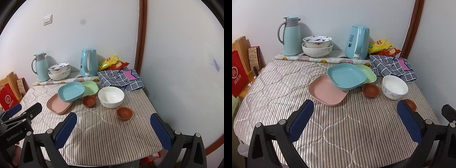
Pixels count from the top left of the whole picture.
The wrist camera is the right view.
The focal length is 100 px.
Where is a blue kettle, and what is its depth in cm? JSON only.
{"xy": [358, 41], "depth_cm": 49.3}
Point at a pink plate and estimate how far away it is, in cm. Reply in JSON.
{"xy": [326, 91], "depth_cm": 37.2}
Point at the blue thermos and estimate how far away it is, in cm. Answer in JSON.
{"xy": [291, 36], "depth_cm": 47.1}
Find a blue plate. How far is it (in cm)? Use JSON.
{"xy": [346, 76], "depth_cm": 42.1}
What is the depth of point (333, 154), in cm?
19.6
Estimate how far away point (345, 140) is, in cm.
23.9
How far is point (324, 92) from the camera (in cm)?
36.9
